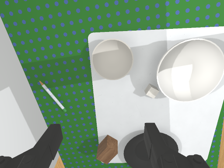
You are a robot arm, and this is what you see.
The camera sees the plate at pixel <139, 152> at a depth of 51.5 cm.
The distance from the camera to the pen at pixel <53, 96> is 43.5 cm.
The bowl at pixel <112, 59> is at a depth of 39.1 cm.
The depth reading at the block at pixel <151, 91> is 39.9 cm.
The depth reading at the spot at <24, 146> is 57.6 cm.
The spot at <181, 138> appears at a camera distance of 49.3 cm.
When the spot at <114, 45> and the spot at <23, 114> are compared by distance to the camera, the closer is the spot at <114, 45>.
